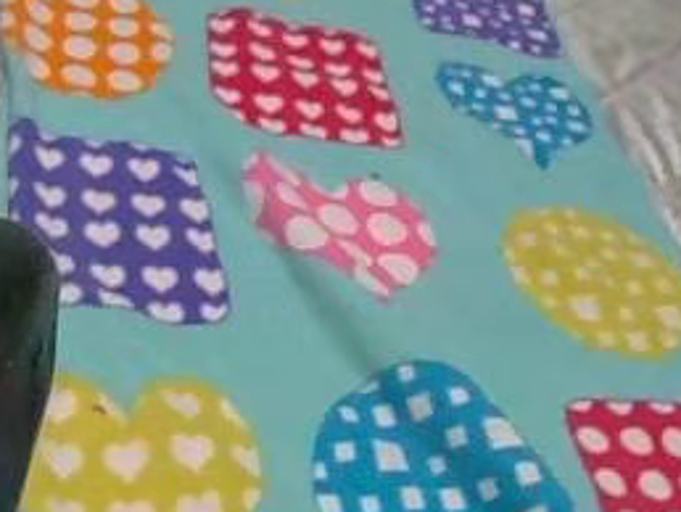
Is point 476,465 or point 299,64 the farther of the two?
point 299,64

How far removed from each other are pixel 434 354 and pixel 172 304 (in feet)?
0.470

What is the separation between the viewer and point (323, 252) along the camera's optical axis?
61.3 centimetres

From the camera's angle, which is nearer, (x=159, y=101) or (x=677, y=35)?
(x=159, y=101)

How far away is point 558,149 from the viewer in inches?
30.34

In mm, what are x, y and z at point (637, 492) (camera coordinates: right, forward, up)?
(153, 554, -122)

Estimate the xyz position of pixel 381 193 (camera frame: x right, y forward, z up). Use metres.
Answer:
(0.026, 0.669, 0.039)

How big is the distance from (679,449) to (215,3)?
0.439 meters

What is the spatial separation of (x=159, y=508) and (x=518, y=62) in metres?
0.517

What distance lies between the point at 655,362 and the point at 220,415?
0.272m

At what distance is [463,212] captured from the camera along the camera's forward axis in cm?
68.1

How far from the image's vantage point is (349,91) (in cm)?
74.1

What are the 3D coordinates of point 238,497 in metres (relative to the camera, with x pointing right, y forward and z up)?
(-0.045, 0.480, -0.108)

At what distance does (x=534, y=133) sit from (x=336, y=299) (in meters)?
0.262

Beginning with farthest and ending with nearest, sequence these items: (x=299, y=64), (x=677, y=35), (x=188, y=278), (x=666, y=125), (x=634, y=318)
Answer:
(x=677, y=35)
(x=666, y=125)
(x=299, y=64)
(x=634, y=318)
(x=188, y=278)

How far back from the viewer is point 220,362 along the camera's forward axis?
533 mm

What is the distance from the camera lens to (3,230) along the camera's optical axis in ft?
0.314

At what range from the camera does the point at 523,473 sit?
509 millimetres

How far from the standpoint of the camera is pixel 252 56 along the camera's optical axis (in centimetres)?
73.3

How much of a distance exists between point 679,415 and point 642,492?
6.8 cm

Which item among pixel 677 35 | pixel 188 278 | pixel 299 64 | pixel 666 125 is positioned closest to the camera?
pixel 188 278

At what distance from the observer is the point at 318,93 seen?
0.726m

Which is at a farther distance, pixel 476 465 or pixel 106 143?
pixel 106 143
